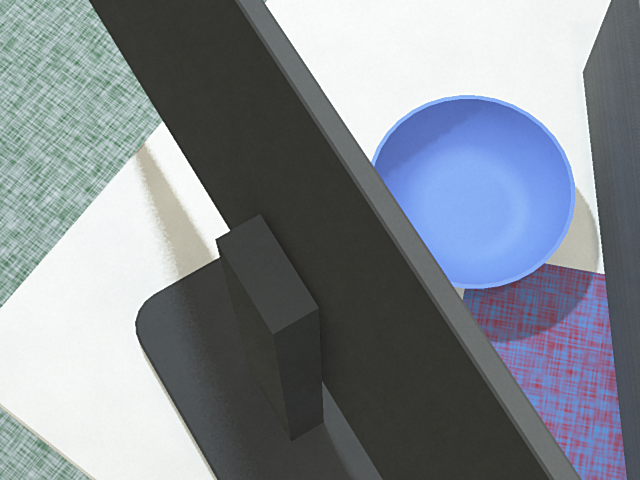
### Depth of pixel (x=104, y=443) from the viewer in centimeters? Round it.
88 centimetres.

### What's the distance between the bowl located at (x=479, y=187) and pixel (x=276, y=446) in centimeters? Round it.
23 centimetres.

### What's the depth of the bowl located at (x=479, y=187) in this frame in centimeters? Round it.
93 centimetres.

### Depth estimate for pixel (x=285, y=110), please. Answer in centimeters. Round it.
45 centimetres.

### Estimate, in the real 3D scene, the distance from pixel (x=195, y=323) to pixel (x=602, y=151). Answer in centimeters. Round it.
30 centimetres.

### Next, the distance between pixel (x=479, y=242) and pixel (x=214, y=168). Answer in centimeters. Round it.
27 centimetres.

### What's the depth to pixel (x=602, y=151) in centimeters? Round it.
90 centimetres.

